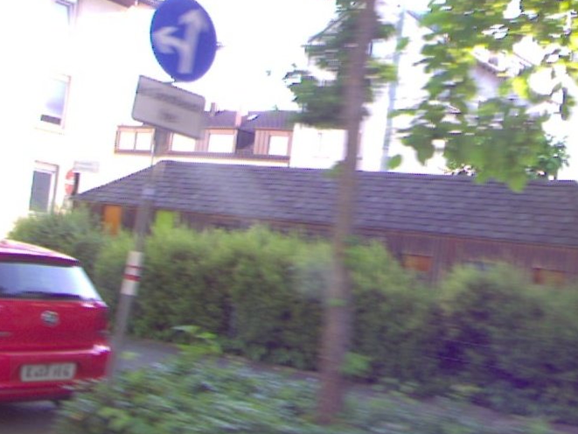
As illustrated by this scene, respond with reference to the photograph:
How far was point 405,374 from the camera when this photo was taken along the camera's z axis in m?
9.76

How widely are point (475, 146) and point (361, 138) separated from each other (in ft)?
11.5

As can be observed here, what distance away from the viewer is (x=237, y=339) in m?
11.6

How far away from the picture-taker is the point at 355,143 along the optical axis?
226 inches

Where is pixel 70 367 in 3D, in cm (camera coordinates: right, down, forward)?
(-172, 117, 720)

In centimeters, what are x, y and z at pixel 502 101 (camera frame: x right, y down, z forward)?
(242, -126, 963)

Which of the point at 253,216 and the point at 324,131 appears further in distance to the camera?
the point at 253,216

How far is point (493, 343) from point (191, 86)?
456 centimetres

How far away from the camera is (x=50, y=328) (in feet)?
23.3

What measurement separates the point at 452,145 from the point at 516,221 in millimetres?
2863

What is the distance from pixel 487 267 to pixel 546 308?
0.82 m

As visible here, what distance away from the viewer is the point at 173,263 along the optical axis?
12.3 m

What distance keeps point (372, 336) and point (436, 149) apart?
8.23 ft

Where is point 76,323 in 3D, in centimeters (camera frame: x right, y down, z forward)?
(-170, 85, 735)

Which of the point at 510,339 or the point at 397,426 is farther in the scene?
the point at 510,339

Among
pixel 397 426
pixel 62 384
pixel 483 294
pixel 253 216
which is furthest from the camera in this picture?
pixel 253 216

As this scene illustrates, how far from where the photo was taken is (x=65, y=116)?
31.6 m

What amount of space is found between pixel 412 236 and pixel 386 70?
6072 mm

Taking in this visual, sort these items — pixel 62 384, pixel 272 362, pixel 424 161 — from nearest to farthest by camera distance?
pixel 62 384, pixel 424 161, pixel 272 362

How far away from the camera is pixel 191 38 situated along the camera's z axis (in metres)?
6.37

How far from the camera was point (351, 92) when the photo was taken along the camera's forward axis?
5748mm

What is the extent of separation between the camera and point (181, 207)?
14840 millimetres

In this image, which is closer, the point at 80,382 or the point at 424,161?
the point at 80,382
